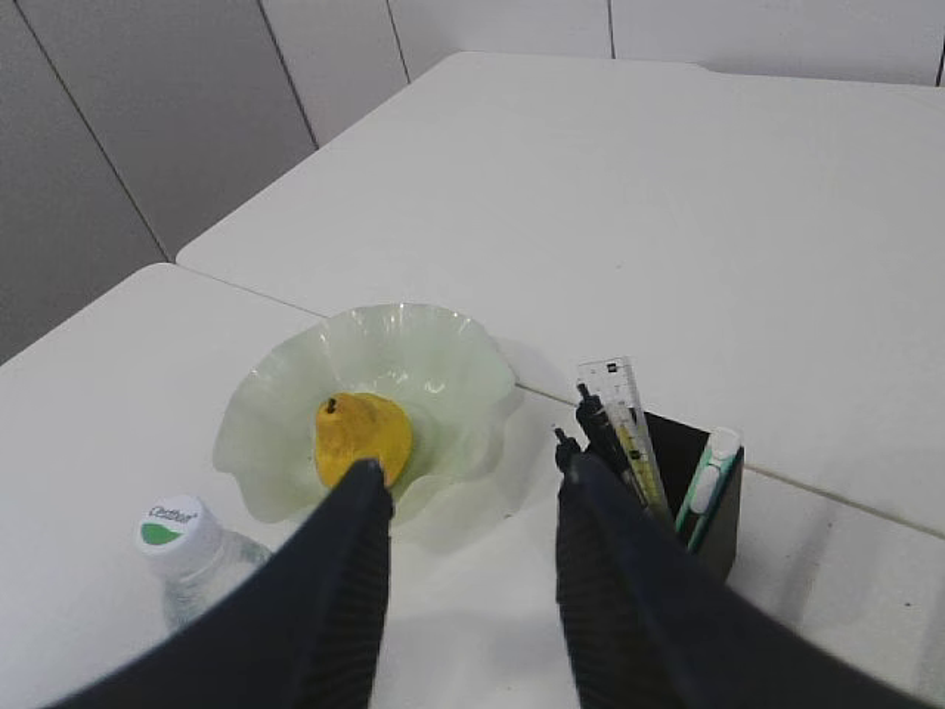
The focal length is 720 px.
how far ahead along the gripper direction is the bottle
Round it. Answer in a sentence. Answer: The forward distance from the fingertips along the gripper's axis to the bottle is 0.15 m.
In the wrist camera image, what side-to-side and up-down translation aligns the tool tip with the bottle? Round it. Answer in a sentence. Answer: The alignment correction needed for the bottle in the gripper's own frame is 0.12 m left and 0.15 m down.
